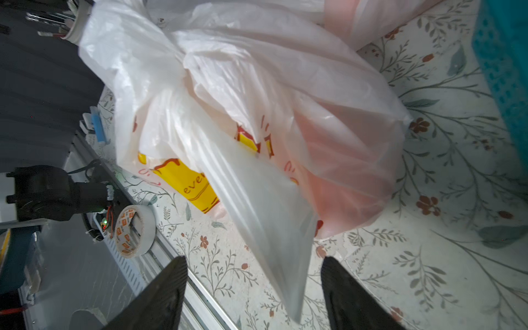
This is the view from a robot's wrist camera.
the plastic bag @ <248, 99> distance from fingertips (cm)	7.9
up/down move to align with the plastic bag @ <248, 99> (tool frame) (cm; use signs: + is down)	-7.3
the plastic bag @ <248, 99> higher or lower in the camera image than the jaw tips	higher
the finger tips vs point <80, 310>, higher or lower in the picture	higher
